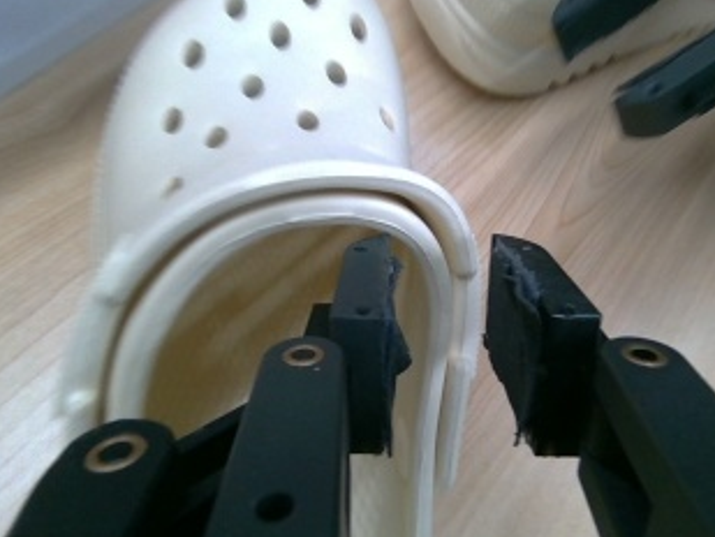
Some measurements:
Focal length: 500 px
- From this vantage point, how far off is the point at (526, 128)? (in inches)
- About 9.7 in.
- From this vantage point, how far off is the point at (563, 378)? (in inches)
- About 3.1 in.
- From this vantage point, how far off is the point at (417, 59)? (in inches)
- About 9.7 in.
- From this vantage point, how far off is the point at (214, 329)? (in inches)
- About 7.3 in.
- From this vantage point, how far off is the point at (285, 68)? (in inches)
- About 5.9 in.
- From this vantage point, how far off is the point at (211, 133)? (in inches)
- About 5.5 in.
